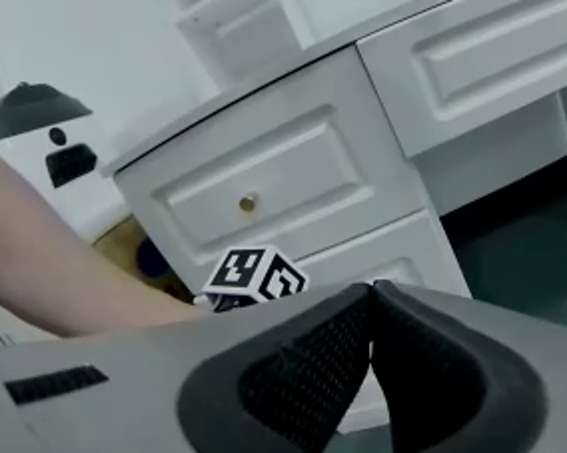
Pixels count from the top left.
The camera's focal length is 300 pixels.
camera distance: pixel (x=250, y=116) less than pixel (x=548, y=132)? yep
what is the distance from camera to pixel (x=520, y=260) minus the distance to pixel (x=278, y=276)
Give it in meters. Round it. 0.44 m
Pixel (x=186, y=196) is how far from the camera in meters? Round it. 0.42 m
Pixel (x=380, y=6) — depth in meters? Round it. 0.70 m
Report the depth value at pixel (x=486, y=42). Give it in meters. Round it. 0.23 m
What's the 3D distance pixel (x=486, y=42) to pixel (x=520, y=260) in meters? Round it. 0.81 m
